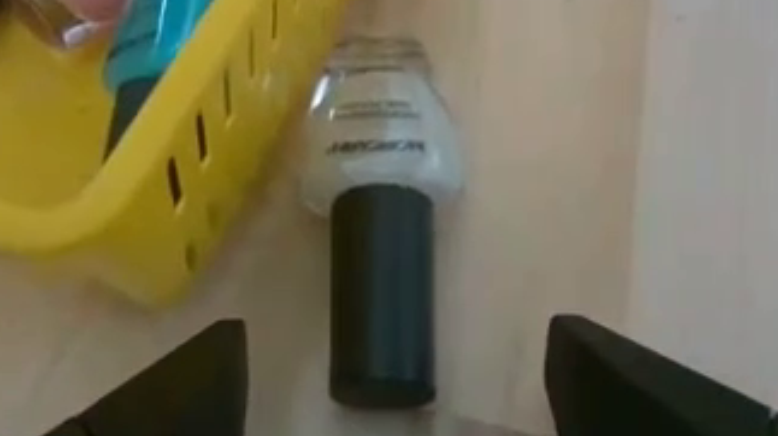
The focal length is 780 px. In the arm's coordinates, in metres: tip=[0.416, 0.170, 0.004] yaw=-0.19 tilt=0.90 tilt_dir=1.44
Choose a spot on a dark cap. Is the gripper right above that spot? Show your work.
Dark cap: at (381, 213)
Where the gripper would land: (407, 360)
Offset right in the picture ≈ -0.003 m
Offset up in the picture ≈ 0.023 m
Picture right, in the arm's axes = (cos(yaw), sin(yaw)) = (cos(-0.19), sin(-0.19)) = (0.982, -0.189)
Picture up, in the arm's axes = (-sin(yaw), cos(yaw)) = (0.189, 0.982)
Move = offset right × picture right + offset up × picture up = -0.003 × (0.982, -0.189) + 0.023 × (0.189, 0.982) = (0.001, 0.023) m
Goal = tip + move = (0.416, 0.170) + (0.001, 0.023) = (0.417, 0.193) m
Distance to move = √(0.001² + 0.023²) = 0.023 m
Lined up (within 0.02 m)? 0.023 ≥ 0.02, so no
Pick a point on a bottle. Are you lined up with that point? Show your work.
Bottle: at (381, 157)
Where the gripper would land: (407, 360)
Offset right in the picture ≈ -0.003 m
Offset up in the picture ≈ 0.033 m
Picture right, in the arm's axes = (cos(yaw), sin(yaw)) = (cos(-0.19), sin(-0.19)) = (0.982, -0.189)
Picture up, in the arm's axes = (-sin(yaw), cos(yaw)) = (0.189, 0.982)
Move = offset right × picture right + offset up × picture up = -0.003 × (0.982, -0.189) + 0.033 × (0.189, 0.982) = (0.003, 0.033) m
Goal = tip + move = (0.416, 0.170) + (0.003, 0.033) = (0.419, 0.203) m
Distance to move = √(0.003² + 0.033²) = 0.033 m
Lined up (within 0.02 m)? 0.033 ≥ 0.02, so no
